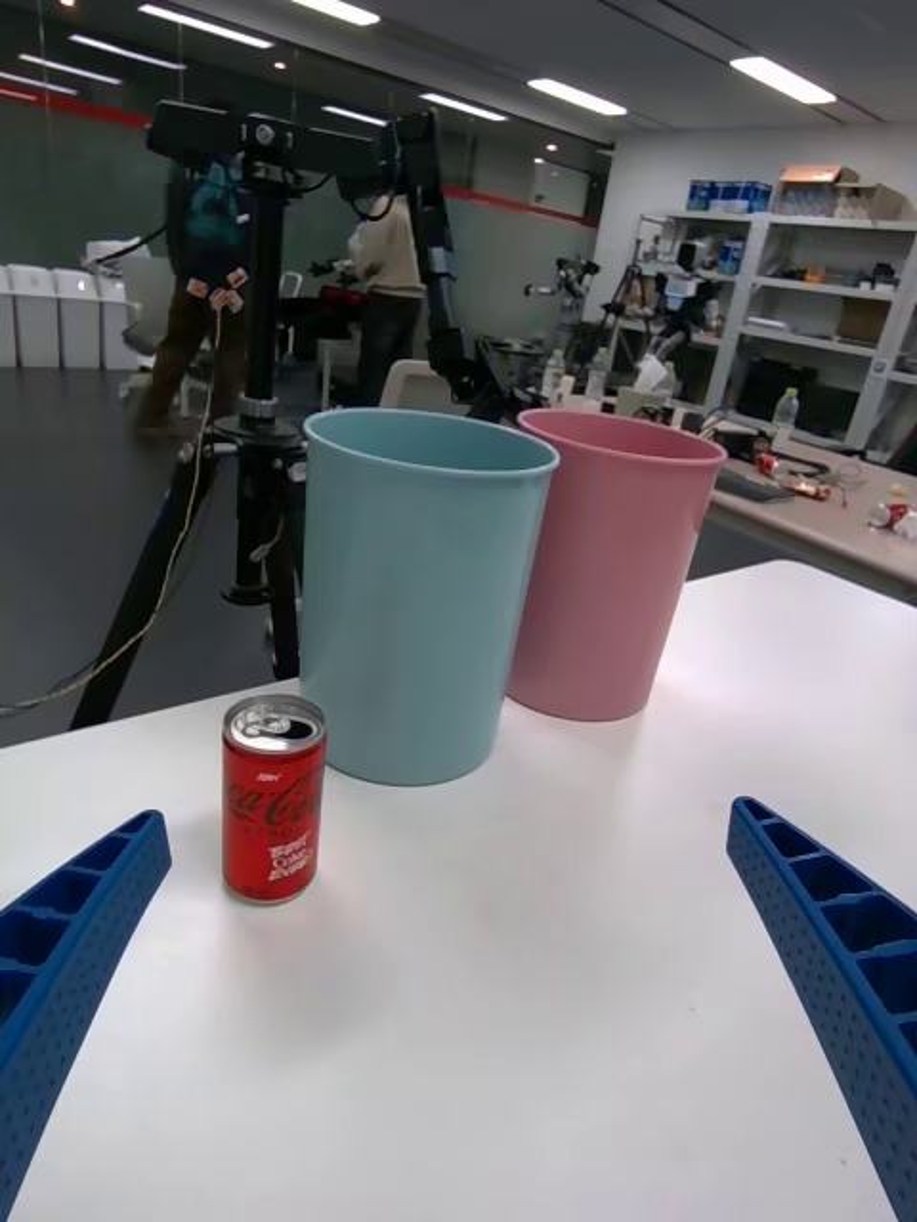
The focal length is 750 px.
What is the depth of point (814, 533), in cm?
161.2
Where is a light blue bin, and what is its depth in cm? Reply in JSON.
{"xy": [419, 562], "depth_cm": 43.3}
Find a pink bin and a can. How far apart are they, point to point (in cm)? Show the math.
Pink bin: at (621, 524), depth ≈ 53.7 cm
Can: at (272, 760), depth ≈ 35.9 cm
Gap across the image ≈ 24.7 cm
Depth gap = 53.7 - 35.9 = 17.8 cm
Straight-line distance = sqrt(gap across the image^2 + depth gap^2) = sqrt(24.7^2 + 17.8^2) = 30.4 cm
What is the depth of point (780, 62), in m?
5.337
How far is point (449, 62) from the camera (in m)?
6.547
